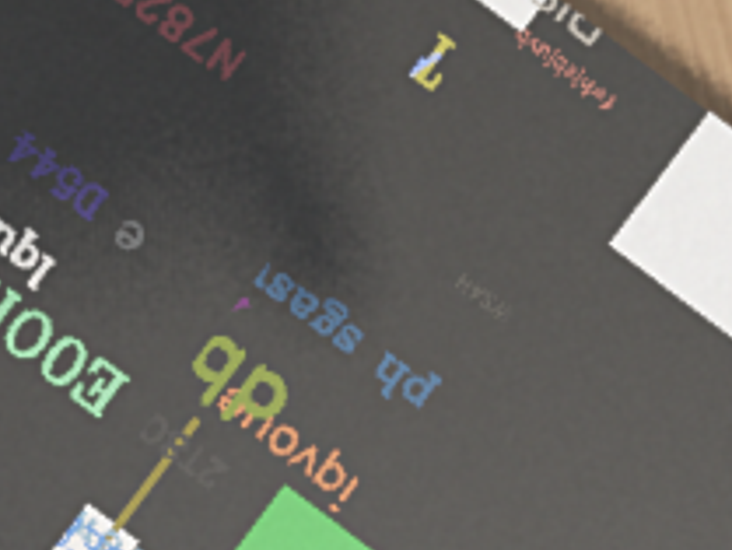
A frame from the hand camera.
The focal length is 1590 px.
The range from the camera to the book near (162,488) is 207 mm.
The camera is separated from the spot at pixel (260,197) by 209 mm.
The camera is separated from the spot at pixel (229,446) by 208 mm.
The camera is separated from the spot at pixel (330,376) by 208 mm.
The camera is separated from the spot at pixel (89,366) by 208 mm.
